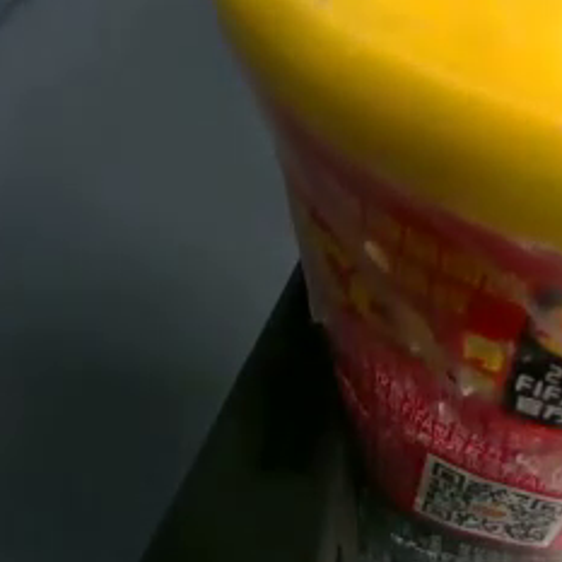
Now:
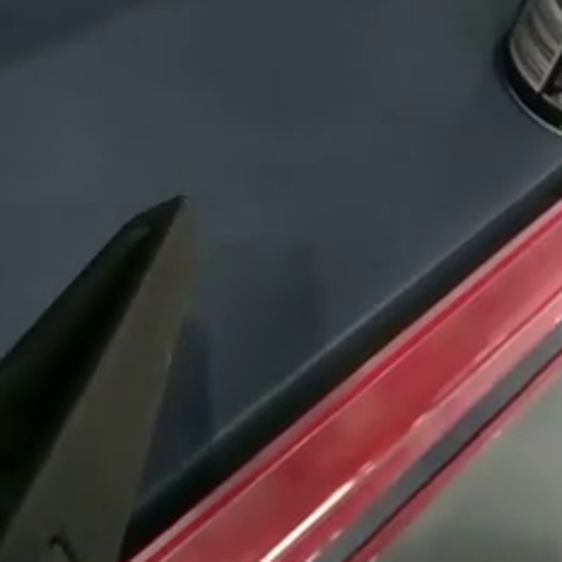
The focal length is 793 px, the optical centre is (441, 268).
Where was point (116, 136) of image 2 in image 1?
out of view
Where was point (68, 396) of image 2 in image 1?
on the gripper
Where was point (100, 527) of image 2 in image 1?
on the gripper
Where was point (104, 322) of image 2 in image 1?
on the gripper
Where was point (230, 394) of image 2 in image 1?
out of view
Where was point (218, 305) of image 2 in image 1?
out of view
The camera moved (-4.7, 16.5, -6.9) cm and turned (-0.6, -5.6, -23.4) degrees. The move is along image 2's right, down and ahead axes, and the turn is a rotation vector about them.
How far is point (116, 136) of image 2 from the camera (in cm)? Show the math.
Match in image 1: out of view, so can't triangulate
Depth by eye: about 24.6 cm
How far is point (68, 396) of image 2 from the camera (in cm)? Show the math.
Match in image 1: it moves with the camera, so can't triangulate
Depth by eye: about 8.5 cm
